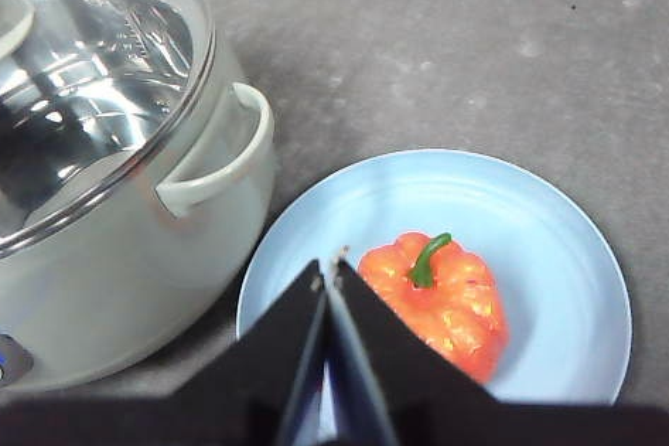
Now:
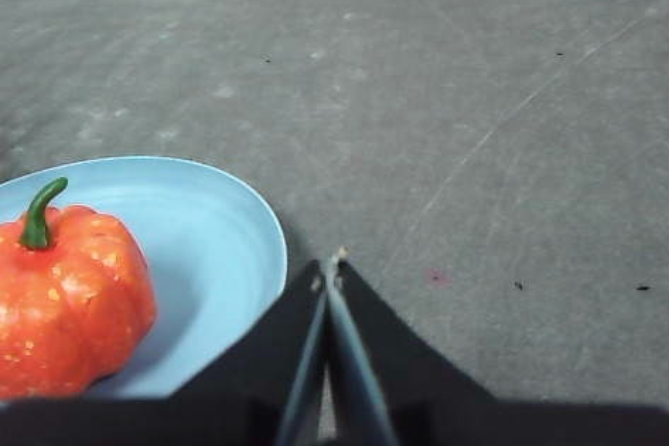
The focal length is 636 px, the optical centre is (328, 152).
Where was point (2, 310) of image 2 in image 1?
hidden
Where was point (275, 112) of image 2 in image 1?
[586, 86]
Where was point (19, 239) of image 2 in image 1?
[406, 274]
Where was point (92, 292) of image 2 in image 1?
[477, 344]
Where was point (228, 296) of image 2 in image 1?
[560, 318]
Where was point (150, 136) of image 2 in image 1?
[459, 102]
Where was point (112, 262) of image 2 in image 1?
[488, 314]
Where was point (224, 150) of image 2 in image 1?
[536, 132]
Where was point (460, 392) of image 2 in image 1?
on the gripper
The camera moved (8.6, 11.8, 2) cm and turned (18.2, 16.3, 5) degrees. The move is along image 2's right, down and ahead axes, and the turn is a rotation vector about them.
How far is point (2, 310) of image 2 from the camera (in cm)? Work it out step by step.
In image 1: hidden, so can't triangulate
Depth: about 22.5 cm
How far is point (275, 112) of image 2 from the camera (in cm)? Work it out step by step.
In image 1: (586, 86)
Lens distortion: small
With the camera's turn undone = (586, 86) rotated by (-18.2, -16.3, -5) degrees = (396, 275)
Parallax in y = 275 - 112 = 163 px
Pixels from centre = 275 - 152 = 123 px
Depth = (focal length * move down - pixels from centre * move ahead) / parallax = (636 * 11.8 - 123 * 2) / 163 = (7504.8 - 246) / 163 = 7258.8 / 163 = 44.5 cm
